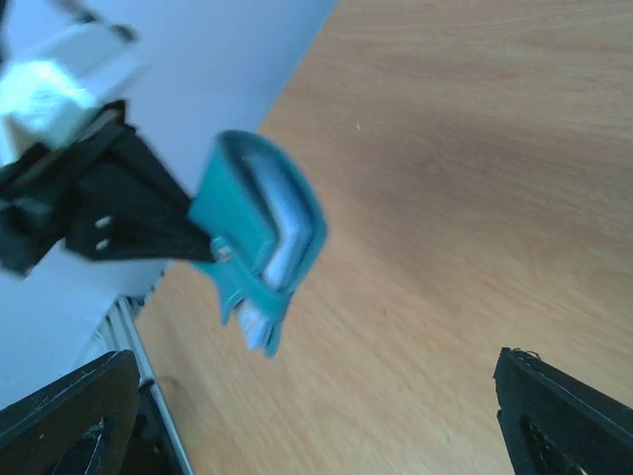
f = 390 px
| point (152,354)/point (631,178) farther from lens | point (152,354) |
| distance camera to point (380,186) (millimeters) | 378 |
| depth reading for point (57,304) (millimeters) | 599 |
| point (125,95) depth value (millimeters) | 538 |
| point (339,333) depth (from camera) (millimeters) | 339 |
